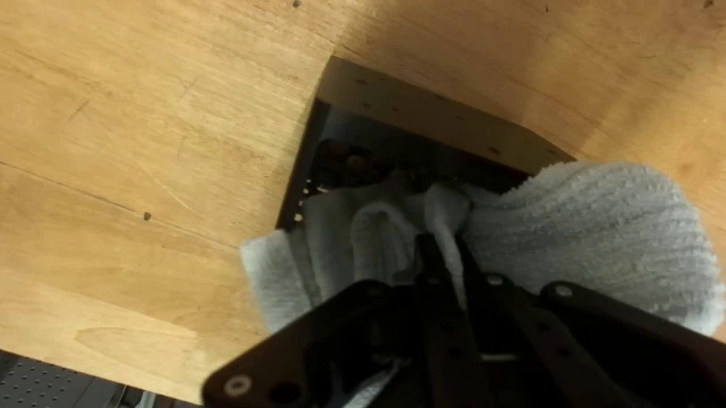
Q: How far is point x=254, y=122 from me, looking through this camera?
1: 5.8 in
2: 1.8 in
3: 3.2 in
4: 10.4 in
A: 4: 10.4 in
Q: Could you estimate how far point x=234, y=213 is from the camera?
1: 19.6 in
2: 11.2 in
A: 2: 11.2 in
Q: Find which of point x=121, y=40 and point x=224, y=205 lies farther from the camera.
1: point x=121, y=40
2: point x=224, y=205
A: 2: point x=224, y=205
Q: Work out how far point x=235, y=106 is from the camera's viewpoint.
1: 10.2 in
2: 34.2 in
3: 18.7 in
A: 1: 10.2 in
